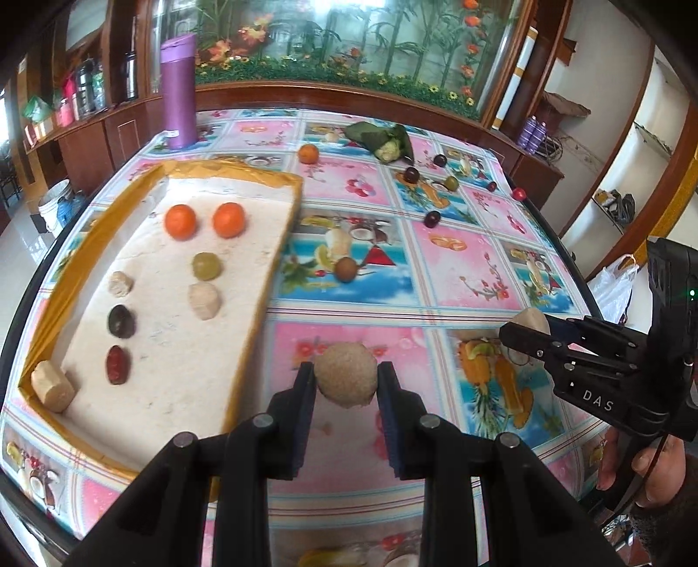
The answer for where the brown fruit near column 346, row 268 is vertically in the image relative to the leafy vegetable is down.
In this picture, the leafy vegetable is positioned, with respect to the red fruit near column 518, row 193, to the left.
to get centred horizontally in the frame, the beige chunk needs to go left.
